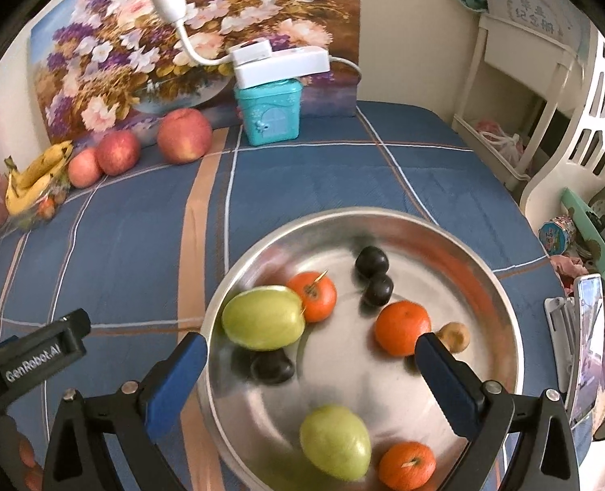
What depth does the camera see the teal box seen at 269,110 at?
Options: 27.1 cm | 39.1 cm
27.1 cm
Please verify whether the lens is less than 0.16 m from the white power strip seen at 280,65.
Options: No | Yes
No
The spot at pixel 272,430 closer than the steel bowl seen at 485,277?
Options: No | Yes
Yes
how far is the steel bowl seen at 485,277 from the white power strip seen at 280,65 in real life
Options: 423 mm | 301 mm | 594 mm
301 mm
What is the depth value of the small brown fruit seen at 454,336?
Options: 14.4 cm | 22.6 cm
14.4 cm
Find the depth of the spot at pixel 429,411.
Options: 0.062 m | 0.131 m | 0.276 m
0.131 m
